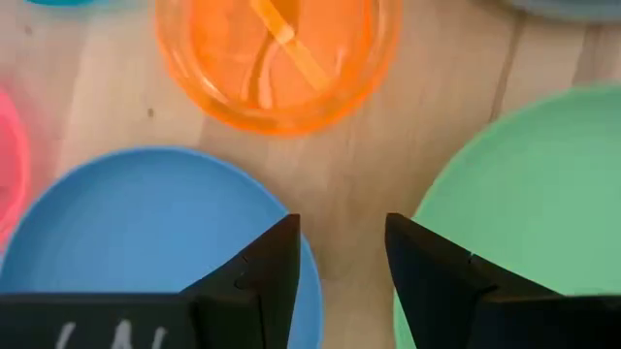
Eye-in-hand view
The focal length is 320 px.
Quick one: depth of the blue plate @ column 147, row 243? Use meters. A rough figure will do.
0.21

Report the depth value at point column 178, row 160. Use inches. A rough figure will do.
8

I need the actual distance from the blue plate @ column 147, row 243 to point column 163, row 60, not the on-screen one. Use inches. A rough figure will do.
5

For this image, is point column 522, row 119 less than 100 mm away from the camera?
no

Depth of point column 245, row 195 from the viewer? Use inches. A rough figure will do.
8

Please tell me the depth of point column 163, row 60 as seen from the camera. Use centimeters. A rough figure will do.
20

